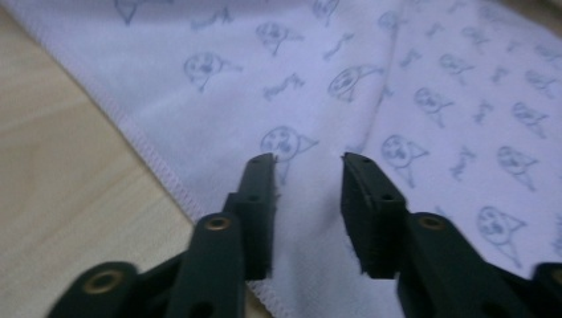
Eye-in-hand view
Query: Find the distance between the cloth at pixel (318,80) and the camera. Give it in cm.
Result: Depth: 17cm.
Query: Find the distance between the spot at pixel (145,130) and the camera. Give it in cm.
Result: Depth: 11cm.
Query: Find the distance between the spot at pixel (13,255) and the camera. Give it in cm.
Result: Depth: 10cm.
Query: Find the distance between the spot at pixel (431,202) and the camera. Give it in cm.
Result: Depth: 15cm.
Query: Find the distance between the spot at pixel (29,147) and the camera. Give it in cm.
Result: Depth: 11cm.
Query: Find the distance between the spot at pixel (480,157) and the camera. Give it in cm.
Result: Depth: 18cm.
